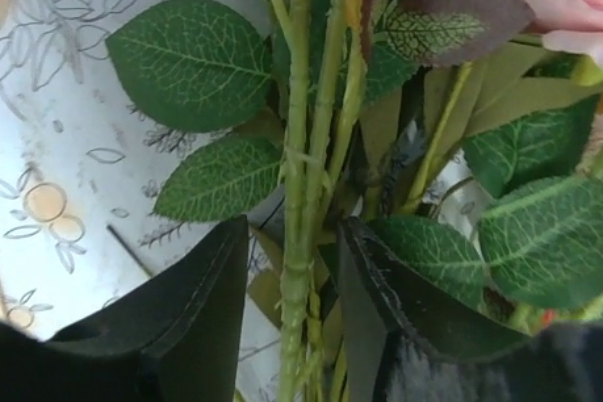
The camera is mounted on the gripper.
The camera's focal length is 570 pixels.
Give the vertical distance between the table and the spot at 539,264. 2.9 cm
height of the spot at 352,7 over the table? 2.9 cm
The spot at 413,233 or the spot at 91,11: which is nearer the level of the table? The spot at 91,11
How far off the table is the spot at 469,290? 3.0 cm
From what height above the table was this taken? 14.5 cm
